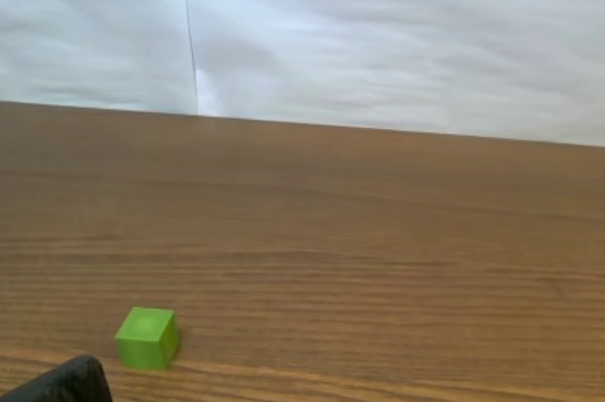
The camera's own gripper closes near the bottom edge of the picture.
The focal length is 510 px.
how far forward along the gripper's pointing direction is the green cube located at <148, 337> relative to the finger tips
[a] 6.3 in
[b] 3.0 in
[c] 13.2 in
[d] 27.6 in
[a]

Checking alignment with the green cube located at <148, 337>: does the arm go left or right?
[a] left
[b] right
[a]

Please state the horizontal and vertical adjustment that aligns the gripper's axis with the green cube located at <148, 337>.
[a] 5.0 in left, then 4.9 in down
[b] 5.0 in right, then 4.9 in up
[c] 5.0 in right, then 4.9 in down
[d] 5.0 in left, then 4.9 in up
[a]

